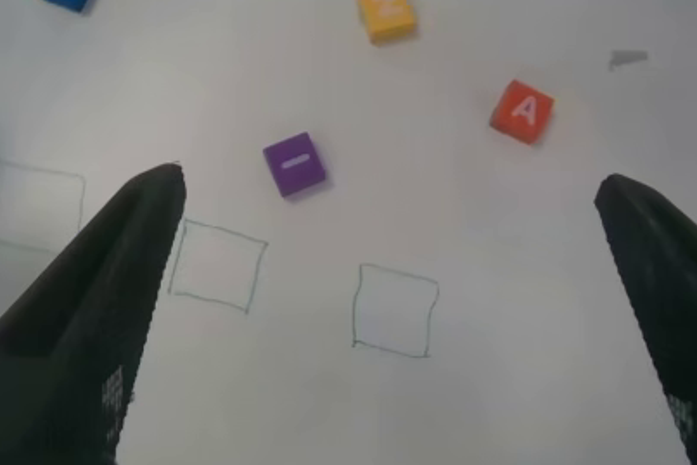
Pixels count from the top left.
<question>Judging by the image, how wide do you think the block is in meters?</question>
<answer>0.035</answer>
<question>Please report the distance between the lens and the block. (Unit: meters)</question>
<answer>0.355</answer>
